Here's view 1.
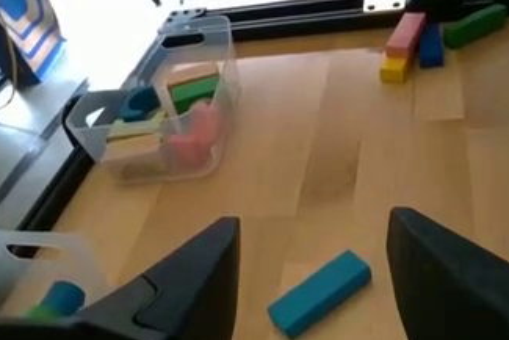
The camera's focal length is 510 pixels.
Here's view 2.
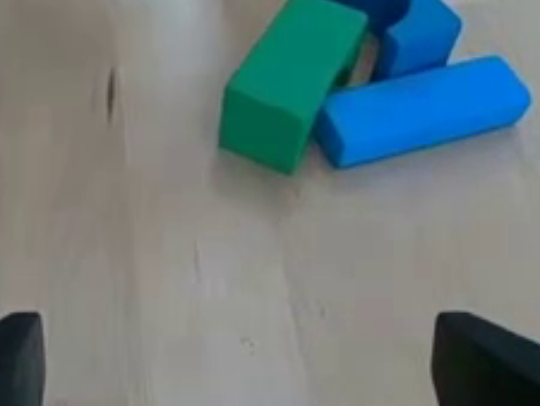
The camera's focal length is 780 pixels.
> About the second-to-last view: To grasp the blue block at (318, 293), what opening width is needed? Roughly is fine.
3 cm
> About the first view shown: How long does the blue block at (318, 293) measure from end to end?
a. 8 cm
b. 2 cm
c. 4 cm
a.
